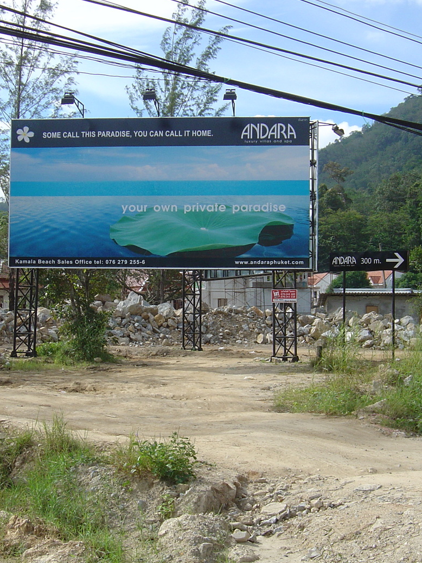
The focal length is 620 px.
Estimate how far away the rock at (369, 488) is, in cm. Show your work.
Opposite edges: (355, 488), (380, 487)
Physical size ≈ 24.3 cm
Apparent size = √((380 − 355)² + (488 − 487)²) = 25 px
Distance from the camera = focal length × physical size / apparent size = 620 × 24.3 / 25 = 602.6 cm
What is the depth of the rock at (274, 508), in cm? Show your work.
Opposite edges: (260, 511), (288, 507)
Physical size ≈ 26.6 cm
Apparent size = √((288 − 260)² + (511 − 507)²) = 28 px
Distance from the camera = focal length × physical size / apparent size = 620 × 26.6 / 28 = 589.0 cm
